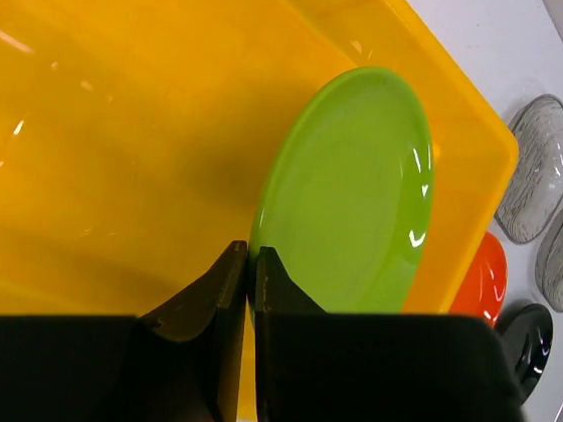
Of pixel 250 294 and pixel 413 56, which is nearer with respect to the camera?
pixel 250 294

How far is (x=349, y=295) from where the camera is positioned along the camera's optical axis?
0.208 m

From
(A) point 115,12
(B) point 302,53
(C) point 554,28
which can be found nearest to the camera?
(A) point 115,12

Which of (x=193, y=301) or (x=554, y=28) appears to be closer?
(x=193, y=301)

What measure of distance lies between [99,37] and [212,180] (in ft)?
0.313

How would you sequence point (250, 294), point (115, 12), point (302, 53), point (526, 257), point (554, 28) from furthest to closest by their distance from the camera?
point (526, 257)
point (554, 28)
point (302, 53)
point (115, 12)
point (250, 294)

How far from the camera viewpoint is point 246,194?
0.826 feet

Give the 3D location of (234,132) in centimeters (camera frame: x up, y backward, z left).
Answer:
(4.8, -23.9, 2.8)

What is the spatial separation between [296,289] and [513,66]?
1.281 ft

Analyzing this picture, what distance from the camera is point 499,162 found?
302 mm

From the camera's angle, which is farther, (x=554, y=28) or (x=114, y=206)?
(x=554, y=28)

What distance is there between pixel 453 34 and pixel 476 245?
174mm

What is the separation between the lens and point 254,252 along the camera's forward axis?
13.8 centimetres

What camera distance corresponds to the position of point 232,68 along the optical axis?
23.0 cm

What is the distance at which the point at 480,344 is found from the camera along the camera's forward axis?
3.4cm

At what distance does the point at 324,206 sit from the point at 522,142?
0.336 metres

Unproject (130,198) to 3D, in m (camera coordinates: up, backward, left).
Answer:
(0.007, -0.214, 0.083)

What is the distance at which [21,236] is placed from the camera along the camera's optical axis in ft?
0.620

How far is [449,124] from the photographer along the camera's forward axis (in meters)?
0.295

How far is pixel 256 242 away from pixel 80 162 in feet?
0.377

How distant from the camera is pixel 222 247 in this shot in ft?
0.822

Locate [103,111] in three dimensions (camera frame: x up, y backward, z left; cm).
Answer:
(5.1, -19.7, 9.1)

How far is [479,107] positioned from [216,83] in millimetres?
174
